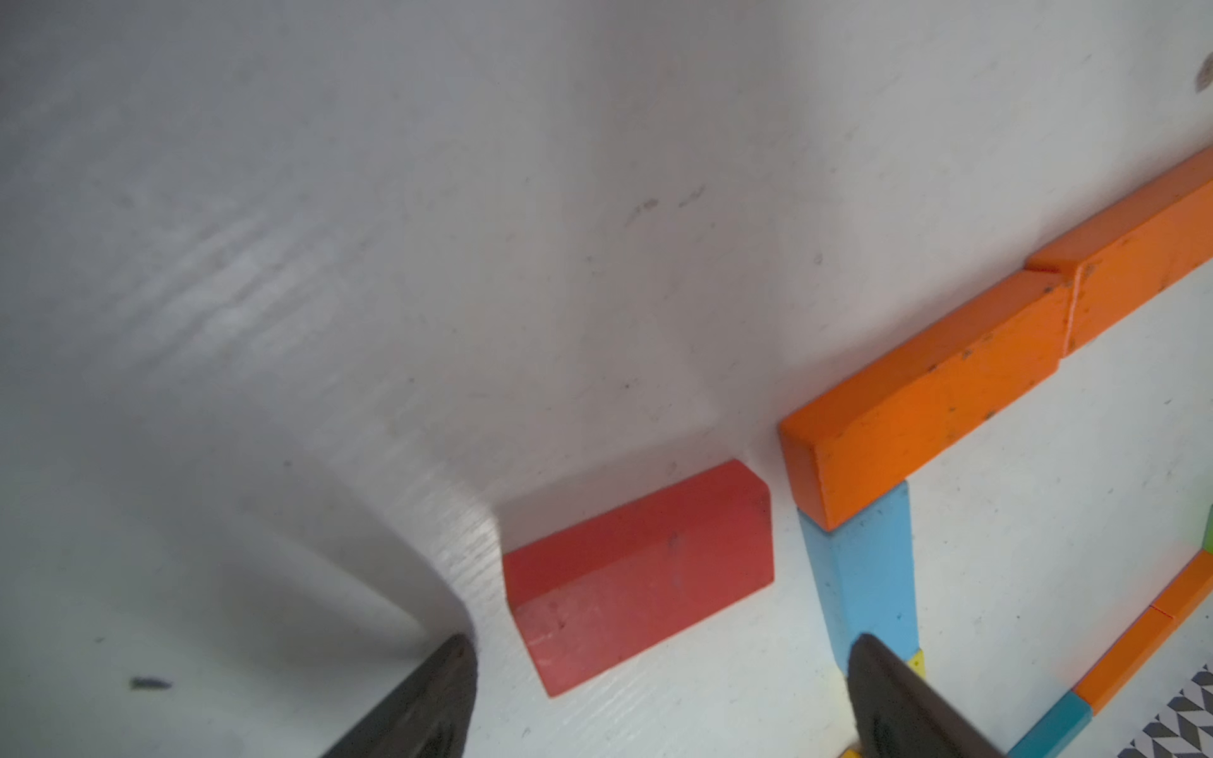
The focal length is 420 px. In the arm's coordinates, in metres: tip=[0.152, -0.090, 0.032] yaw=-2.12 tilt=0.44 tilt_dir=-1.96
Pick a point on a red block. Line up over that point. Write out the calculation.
Red block: pixel (637, 572)
Where the gripper would land: (636, 630)
Gap right in the image ≈ 0.001 m
Gap up in the image ≈ 0.016 m
Image right, in the arm's axes = (cos(yaw), sin(yaw)) = (cos(-2.12), sin(-2.12)) = (-0.522, -0.853)
Image up, in the arm's axes = (-sin(yaw), cos(yaw)) = (0.853, -0.522)
Move = gap right × image right + gap up × image up = 0.001 × (-0.522, -0.853) + 0.016 × (0.853, -0.522) = (0.013, -0.009) m
Target = tip + move = (0.152, -0.090) + (0.013, -0.009) = (0.165, -0.099) m
Length of the move = √(0.013² + (-0.009)²) = 0.016 m
Lined up already (within 0.02 m)? 0.016 < 0.02, so yes
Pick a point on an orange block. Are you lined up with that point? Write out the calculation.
Orange block: pixel (856, 440)
Where the gripper would land: (636, 630)
Gap right in the image ≈ 0.059 m
Gap up in the image ≈ 0.035 m
Image right, in the arm's axes = (cos(yaw), sin(yaw)) = (cos(-2.12), sin(-2.12)) = (-0.522, -0.853)
Image up, in the arm's axes = (-sin(yaw), cos(yaw)) = (0.853, -0.522)
Move = gap right × image right + gap up × image up = 0.059 × (-0.522, -0.853) + 0.035 × (0.853, -0.522) = (-0.001, -0.069) m
Target = tip + move = (0.152, -0.090) + (-0.001, -0.069) = (0.151, -0.159) m
Length of the move = √((-0.001)² + (-0.069)²) = 0.069 m
Lined up (within 0.02 m)? 0.069 ≥ 0.02, so no
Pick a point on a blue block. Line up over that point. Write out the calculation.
Blue block: pixel (861, 556)
Where the gripper would land: (636, 630)
Gap right in the image ≈ 0.071 m
Gap up in the image ≈ -0.005 m (measured parallel to the ground, though from here the point appears above the landing spot)
Image right, in the arm's axes = (cos(yaw), sin(yaw)) = (cos(-2.12), sin(-2.12)) = (-0.522, -0.853)
Image up, in the arm's axes = (-sin(yaw), cos(yaw)) = (0.853, -0.522)
Move = gap right × image right + gap up × image up = 0.071 × (-0.522, -0.853) + (-0.005) × (0.853, -0.522) = (-0.041, -0.058) m
Target = tip + move = (0.152, -0.090) + (-0.041, -0.058) = (0.111, -0.148) m
Length of the move = √((-0.041)² + (-0.058)²) = 0.071 m
Lined up already (within 0.02 m)? 0.071 ≥ 0.02, so no
